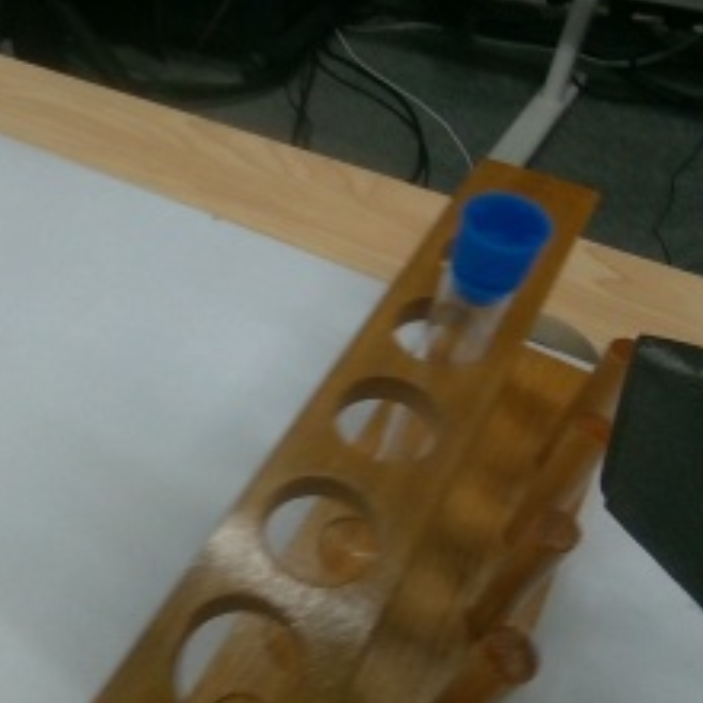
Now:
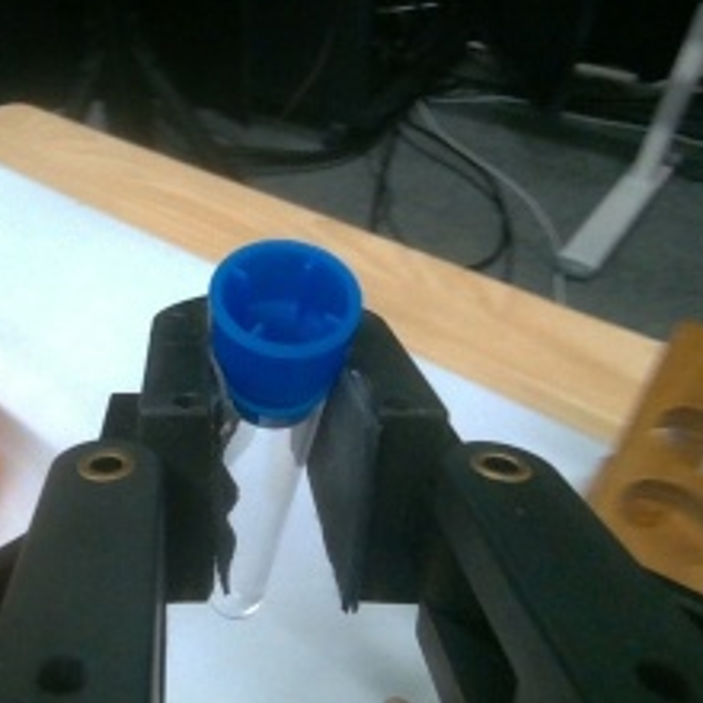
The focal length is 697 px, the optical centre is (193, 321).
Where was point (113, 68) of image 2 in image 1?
[19, 2]
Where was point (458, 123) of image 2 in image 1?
[375, 51]
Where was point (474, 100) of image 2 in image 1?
[391, 28]
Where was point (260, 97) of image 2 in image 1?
[174, 29]
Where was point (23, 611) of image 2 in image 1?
on the gripper
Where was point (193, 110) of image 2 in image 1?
[106, 44]
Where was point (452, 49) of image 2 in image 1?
out of view
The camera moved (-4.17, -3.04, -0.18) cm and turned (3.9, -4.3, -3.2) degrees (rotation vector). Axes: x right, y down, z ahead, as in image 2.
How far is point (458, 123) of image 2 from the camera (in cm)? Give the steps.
Same point in image 1: (375, 51)
Lens distortion: small
Without the rotation = (375, 51) rotated by (-3.9, 4.3, 3.2) degrees = (441, 111)
Disparity in x = 441 − 458 = -17 px
Pixels from centre = 441 − 193 = 248 px
Depth = (focal length × move right − pixels from centre × move ahead) ÷ disparity = (697 × (-4.17) − 248 × (-0.18)) ÷ (-17) = (-2906.49 − (-44.64)) ÷ (-17) = -2861.85 ÷ (-17) = 168.3 cm
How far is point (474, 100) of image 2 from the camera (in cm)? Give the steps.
Same point in image 1: (391, 28)
Lens distortion: small
Without the rotation = (391, 28) rotated by (-3.9, 4.3, 3.2) degrees = (458, 89)
Disparity in x = 458 − 474 = -16 px
Pixels from centre = 458 − 193 = 265 px
Depth = (focal length × move right − pixels from centre × move ahead) ÷ disparity = (697 × (-4.17) − 265 × (-0.18)) ÷ (-16) = (-2906.49 − (-47.7)) ÷ (-16) = -2858.79 ÷ (-16) = 178.7 cm
